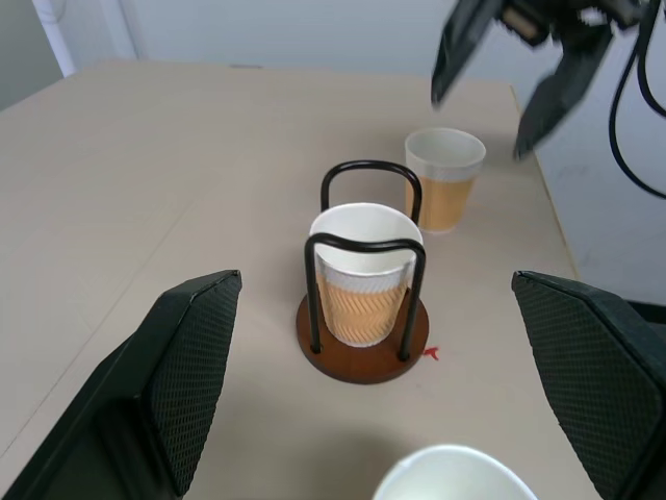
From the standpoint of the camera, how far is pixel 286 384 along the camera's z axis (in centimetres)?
30.3

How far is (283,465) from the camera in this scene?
262 millimetres

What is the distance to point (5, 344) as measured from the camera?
334 mm

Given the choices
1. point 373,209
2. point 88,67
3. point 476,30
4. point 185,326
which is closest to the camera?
point 185,326

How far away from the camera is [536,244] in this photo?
1.351 ft

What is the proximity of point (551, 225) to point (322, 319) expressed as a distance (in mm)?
271

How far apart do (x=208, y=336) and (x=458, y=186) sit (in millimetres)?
341

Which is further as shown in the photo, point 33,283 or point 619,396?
point 33,283

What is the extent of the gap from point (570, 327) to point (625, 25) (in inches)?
9.47

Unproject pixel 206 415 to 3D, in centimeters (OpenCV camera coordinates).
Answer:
(-2.5, 3.2, 7.9)

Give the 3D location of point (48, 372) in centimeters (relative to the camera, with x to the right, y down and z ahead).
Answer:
(-22.1, 9.4, 31.5)

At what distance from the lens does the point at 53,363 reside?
12.63 inches

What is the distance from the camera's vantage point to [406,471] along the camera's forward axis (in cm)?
18.9

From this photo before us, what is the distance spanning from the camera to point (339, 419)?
0.284 meters

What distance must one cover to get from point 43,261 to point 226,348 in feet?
1.329

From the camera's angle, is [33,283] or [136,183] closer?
[33,283]

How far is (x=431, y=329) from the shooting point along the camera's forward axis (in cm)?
33.8

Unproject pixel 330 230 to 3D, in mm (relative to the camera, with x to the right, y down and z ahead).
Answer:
(-2, -14, 287)

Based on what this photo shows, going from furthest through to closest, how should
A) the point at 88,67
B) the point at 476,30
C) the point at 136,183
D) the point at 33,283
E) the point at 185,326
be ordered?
1. the point at 88,67
2. the point at 136,183
3. the point at 33,283
4. the point at 476,30
5. the point at 185,326

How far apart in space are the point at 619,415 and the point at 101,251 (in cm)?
44.3

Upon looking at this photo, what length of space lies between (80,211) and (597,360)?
0.512 meters

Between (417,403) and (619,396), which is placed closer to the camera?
(619,396)

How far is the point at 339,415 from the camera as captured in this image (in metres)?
0.287
